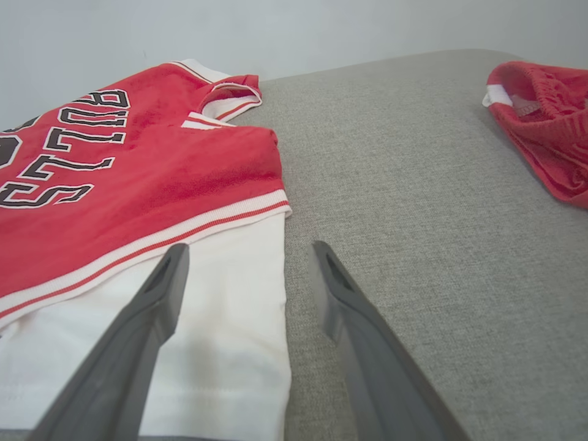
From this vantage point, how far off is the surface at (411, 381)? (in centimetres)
6.3 centimetres.
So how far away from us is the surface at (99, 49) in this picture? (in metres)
0.499 metres.
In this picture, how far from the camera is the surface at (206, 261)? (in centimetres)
15.4 centimetres.
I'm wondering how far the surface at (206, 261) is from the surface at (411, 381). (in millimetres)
116 millimetres.
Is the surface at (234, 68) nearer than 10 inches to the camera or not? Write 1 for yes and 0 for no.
0
